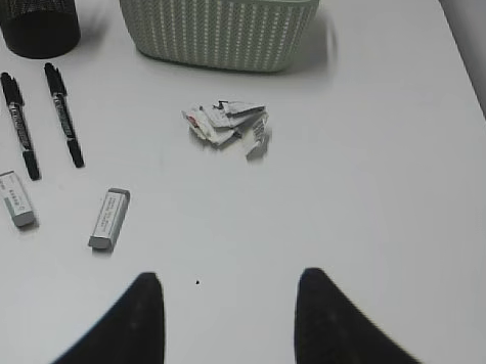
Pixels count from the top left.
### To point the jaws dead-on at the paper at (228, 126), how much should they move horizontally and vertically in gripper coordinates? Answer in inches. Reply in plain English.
Move the gripper 0.1 inches right and 1.9 inches down.

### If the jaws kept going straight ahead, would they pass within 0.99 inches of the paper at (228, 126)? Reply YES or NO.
NO.

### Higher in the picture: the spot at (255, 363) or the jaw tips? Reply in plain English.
In the picture, the jaw tips appear higher than the spot at (255, 363).

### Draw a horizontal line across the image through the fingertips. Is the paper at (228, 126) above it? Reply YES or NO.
YES.

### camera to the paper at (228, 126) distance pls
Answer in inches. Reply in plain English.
Maybe 17.8 inches.

